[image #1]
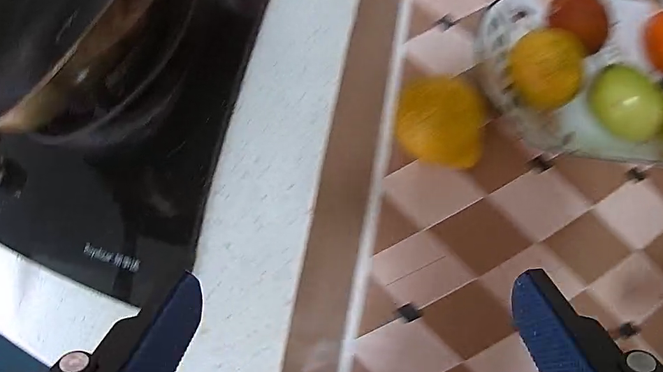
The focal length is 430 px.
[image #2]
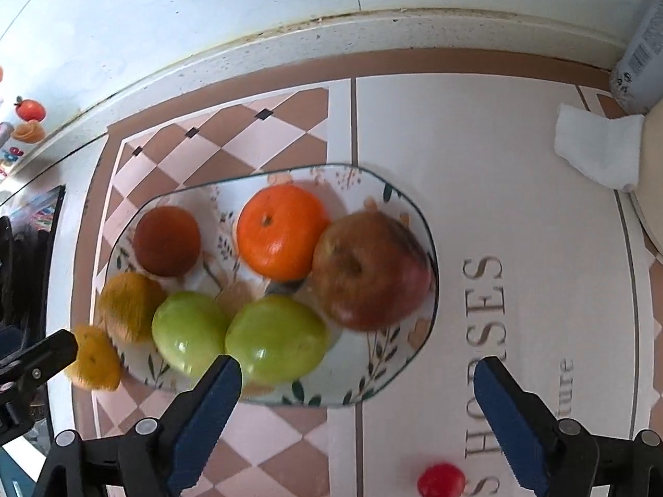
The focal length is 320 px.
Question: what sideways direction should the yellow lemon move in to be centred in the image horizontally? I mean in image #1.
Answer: left

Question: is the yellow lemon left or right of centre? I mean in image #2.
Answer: left

